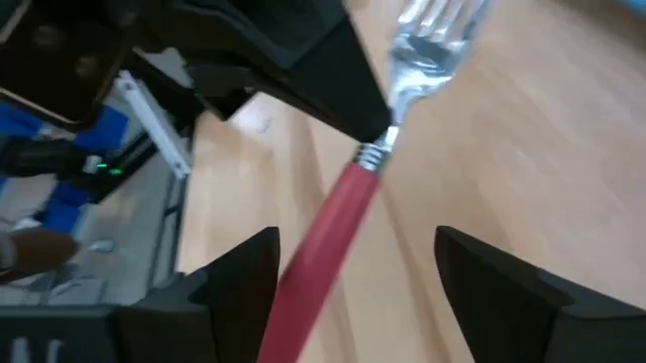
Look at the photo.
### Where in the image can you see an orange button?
I can't answer that: there isn't an orange button in the photo.

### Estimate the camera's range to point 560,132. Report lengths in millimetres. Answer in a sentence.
It's roughly 161 millimetres from the lens.

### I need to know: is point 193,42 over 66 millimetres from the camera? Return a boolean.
True

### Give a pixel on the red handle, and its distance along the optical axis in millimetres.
333,237, 106 millimetres

